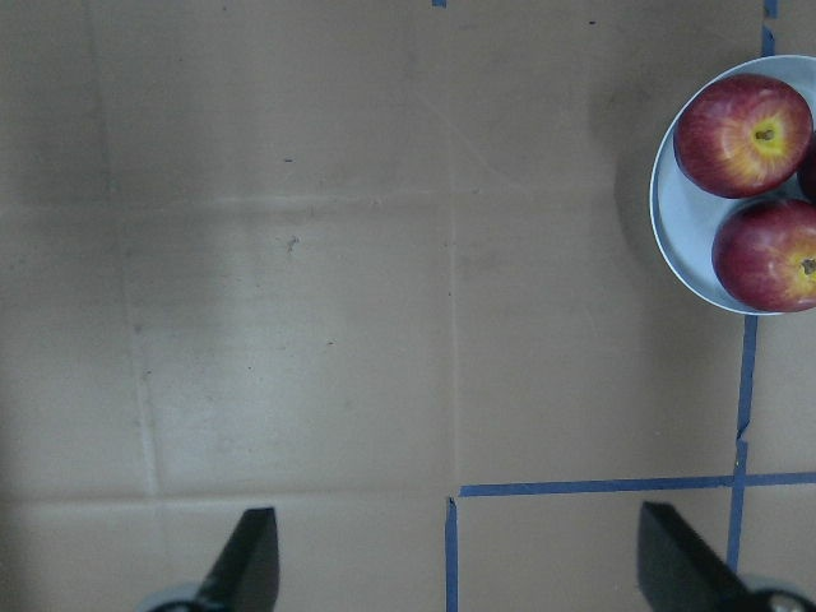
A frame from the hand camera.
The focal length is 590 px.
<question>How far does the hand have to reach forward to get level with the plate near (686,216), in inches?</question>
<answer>11.3</answer>
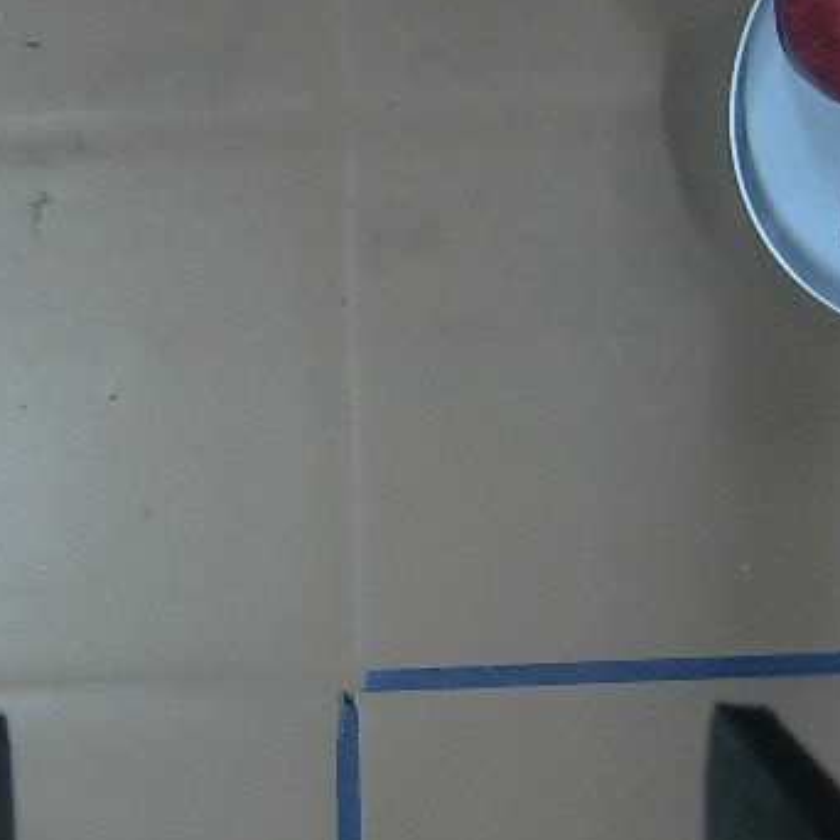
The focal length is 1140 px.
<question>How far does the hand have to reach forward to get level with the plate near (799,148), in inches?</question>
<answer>11.3</answer>
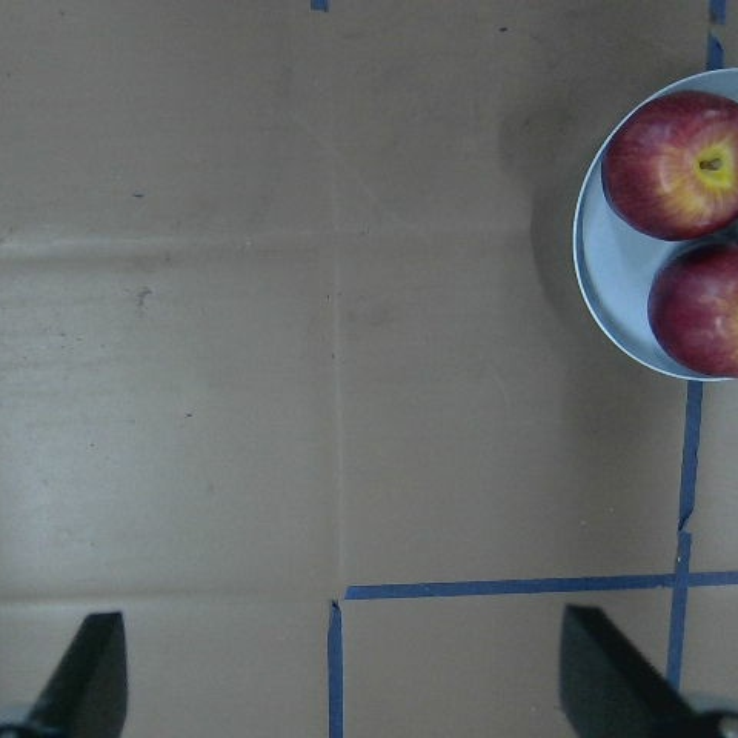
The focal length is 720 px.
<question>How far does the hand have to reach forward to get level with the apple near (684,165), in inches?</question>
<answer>8.8</answer>
